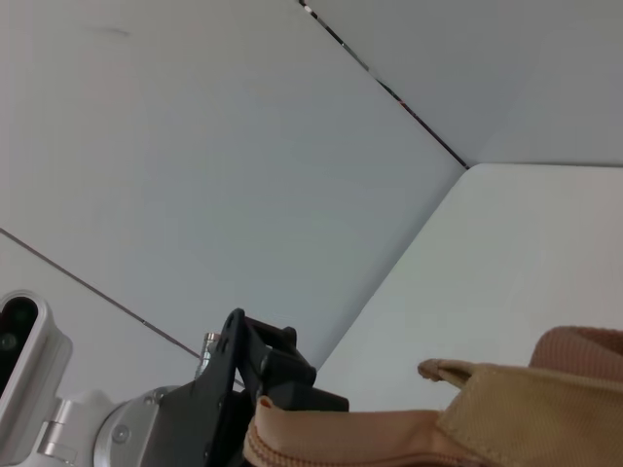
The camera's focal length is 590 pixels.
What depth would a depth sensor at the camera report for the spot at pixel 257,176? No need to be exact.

It's about 0.70 meters away.

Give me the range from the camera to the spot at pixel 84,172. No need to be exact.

Its depth is about 0.63 meters.

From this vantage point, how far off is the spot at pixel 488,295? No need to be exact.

About 0.59 meters from the camera.

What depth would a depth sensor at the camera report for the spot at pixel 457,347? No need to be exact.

Looks like 0.58 meters.

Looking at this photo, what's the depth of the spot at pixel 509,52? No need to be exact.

Looks like 0.52 meters.

